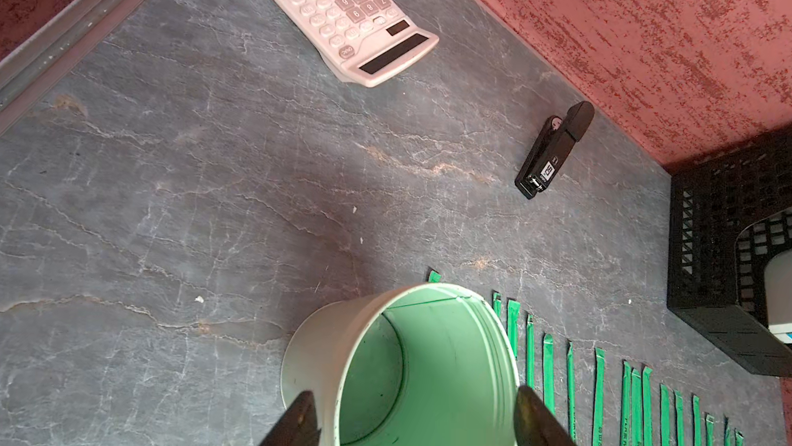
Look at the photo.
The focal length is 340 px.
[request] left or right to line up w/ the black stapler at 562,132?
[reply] Looks like right.
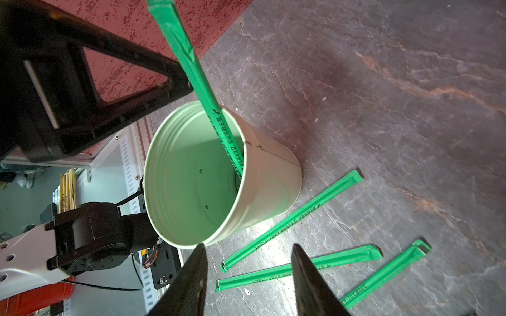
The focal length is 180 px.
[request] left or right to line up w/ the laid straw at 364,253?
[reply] Looks like right.
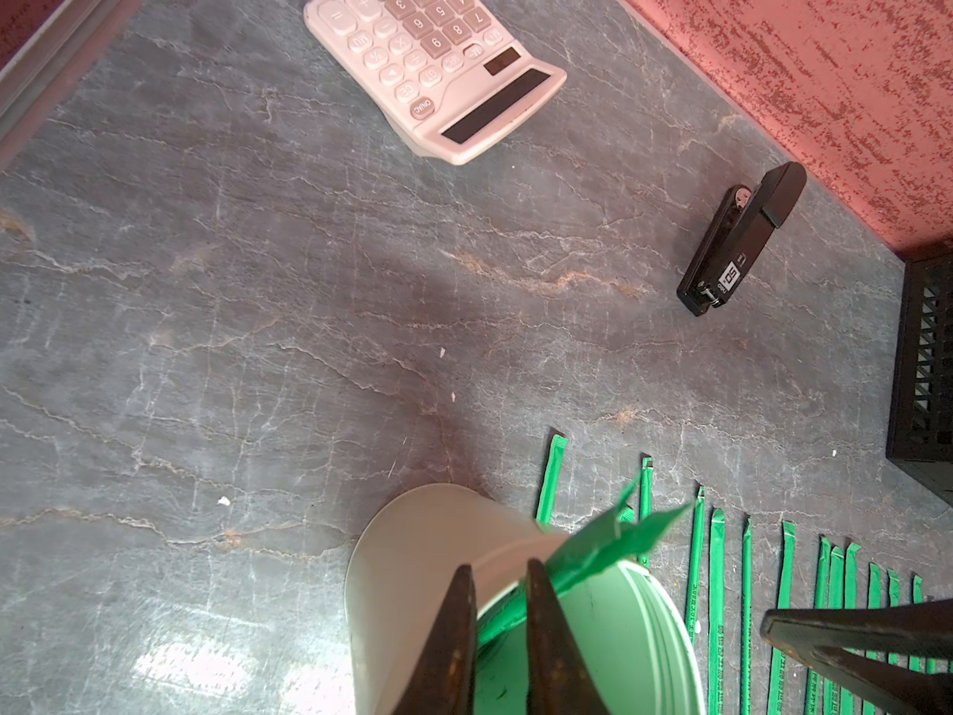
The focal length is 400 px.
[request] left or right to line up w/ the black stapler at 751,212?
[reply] Looks like right.
